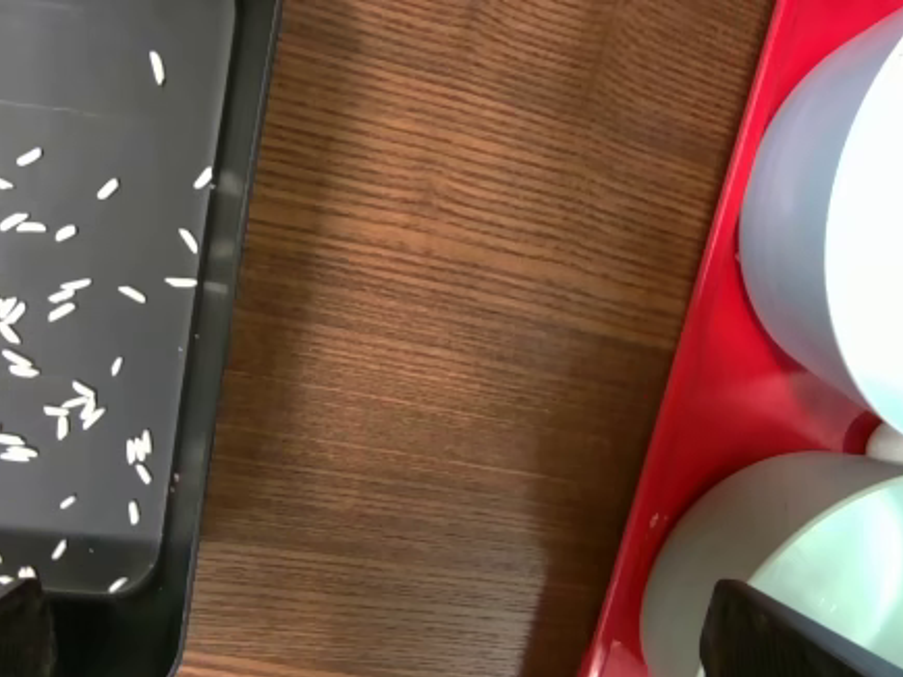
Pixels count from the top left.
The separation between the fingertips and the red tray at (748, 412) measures 16.1 centimeters.
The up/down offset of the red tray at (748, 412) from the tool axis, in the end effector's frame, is 2.9 centimeters down.
